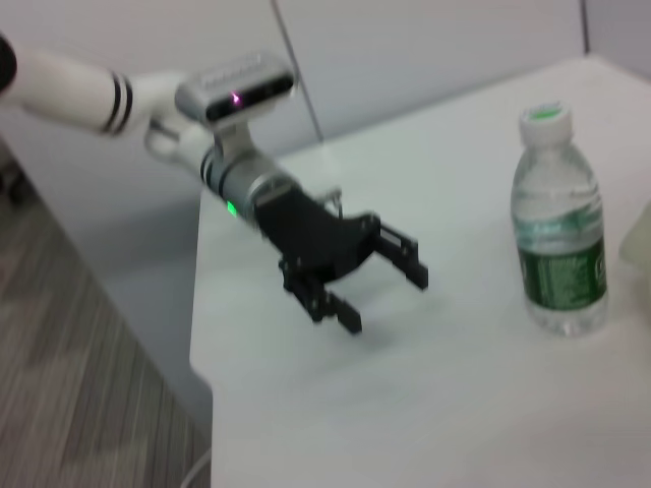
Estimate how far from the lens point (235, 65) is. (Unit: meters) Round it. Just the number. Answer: 0.48
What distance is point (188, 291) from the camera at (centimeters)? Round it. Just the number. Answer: 100
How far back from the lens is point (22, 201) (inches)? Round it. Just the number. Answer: 127
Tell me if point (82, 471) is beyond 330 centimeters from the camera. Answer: no
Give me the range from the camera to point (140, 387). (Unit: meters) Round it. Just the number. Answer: 1.69
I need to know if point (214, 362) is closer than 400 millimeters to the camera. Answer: no
